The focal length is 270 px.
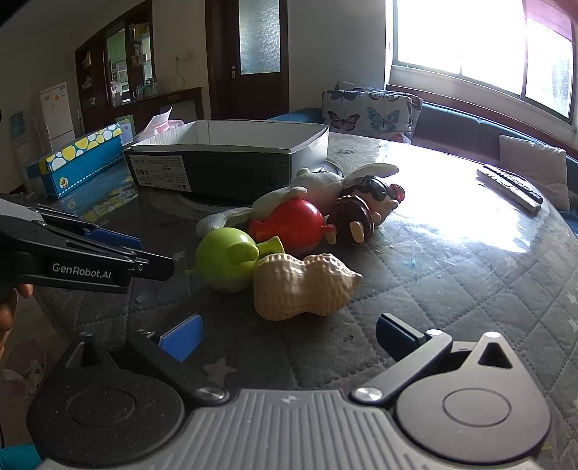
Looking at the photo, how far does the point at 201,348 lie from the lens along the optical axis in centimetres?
16.4

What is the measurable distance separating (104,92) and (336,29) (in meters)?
3.728

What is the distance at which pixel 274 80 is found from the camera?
2.158m

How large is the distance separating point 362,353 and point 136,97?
10.734ft

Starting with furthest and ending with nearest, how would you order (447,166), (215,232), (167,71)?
(167,71) → (447,166) → (215,232)

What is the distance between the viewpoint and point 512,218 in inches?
12.13

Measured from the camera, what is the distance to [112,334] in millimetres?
168

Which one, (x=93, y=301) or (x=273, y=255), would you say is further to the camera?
(x=93, y=301)

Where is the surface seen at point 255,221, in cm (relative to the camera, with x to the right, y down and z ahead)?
(-2.9, -2.5, 23.9)

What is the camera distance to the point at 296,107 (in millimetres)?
2056

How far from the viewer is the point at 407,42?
1.862 m

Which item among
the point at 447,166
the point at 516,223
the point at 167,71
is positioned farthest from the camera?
the point at 167,71

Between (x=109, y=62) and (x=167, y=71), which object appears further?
(x=109, y=62)

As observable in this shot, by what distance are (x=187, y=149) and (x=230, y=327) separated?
9.69 inches

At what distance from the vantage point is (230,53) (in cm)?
218.9

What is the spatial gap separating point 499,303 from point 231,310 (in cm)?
22.9

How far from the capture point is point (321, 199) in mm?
263

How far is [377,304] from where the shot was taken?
192 millimetres

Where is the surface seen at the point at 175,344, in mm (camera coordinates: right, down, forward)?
(-44, 37, 94)

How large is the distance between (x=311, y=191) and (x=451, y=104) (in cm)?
222.4

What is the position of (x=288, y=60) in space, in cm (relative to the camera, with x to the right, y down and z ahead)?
(0.1, -156.6, 182.9)

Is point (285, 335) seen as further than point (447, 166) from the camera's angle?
No

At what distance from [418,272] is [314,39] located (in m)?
2.208
